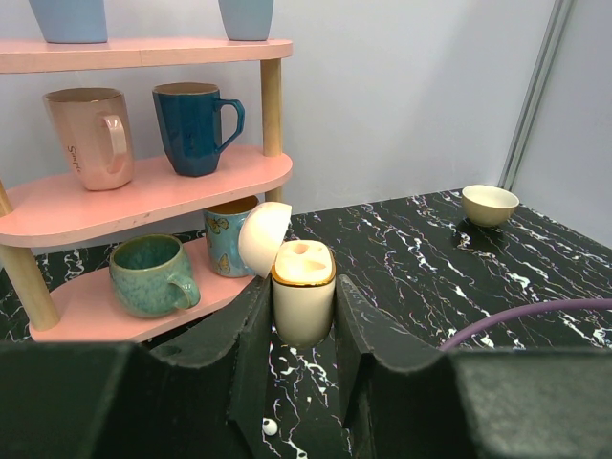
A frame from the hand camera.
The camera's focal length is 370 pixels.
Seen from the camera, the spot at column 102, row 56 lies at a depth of 33.6 cm.
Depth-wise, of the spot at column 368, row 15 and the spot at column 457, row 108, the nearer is the spot at column 368, row 15.
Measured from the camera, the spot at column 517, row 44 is 83.1 cm away.
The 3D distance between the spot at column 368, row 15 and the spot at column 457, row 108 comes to 31.6 cm.
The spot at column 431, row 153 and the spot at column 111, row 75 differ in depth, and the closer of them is the spot at column 111, row 75.
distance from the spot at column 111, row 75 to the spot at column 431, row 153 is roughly 69.0 cm
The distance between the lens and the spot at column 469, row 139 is 92.2 cm.
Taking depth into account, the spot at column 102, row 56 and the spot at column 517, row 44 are 86.8 cm apart.
